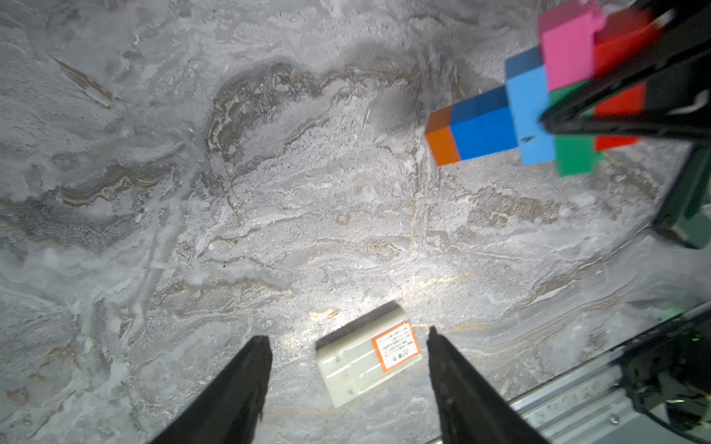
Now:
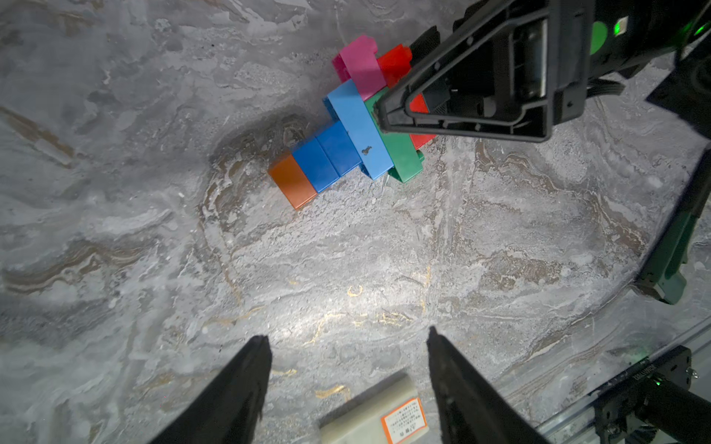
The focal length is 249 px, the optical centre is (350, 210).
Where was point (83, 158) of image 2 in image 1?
[119, 101]
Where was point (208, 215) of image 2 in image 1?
[212, 147]
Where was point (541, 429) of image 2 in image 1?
[556, 383]
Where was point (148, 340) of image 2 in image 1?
[166, 252]
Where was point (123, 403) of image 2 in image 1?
[145, 306]
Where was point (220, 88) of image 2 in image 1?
[220, 43]
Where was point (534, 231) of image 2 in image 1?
[524, 169]
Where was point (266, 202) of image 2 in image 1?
[260, 137]
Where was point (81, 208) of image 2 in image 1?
[116, 140]
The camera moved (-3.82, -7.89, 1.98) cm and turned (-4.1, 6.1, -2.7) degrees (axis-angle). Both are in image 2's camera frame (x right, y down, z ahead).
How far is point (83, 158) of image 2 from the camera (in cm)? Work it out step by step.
Same point in image 1: (119, 101)
Lens distortion: small, but non-square pixels can throw off triangulation
Estimated depth ≈ 16.4 cm
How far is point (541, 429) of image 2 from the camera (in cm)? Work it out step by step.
Same point in image 1: (556, 383)
Lens distortion: small, but non-square pixels can throw off triangulation
Estimated depth ≈ 31.8 cm
